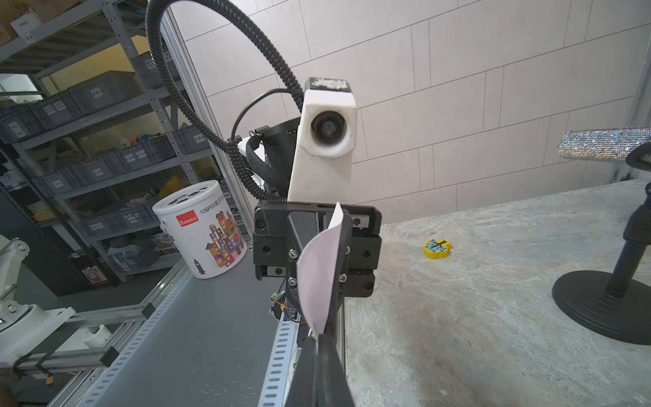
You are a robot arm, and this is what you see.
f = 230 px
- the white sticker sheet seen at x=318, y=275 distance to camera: 10 centimeters
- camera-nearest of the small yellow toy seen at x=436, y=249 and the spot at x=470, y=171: the small yellow toy seen at x=436, y=249
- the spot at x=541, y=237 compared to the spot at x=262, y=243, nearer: the spot at x=262, y=243
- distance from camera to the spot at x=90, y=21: 143 centimeters
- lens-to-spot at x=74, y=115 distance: 171 centimeters
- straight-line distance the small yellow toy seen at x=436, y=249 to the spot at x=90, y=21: 227 centimeters
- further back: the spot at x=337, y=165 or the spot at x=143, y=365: the spot at x=143, y=365
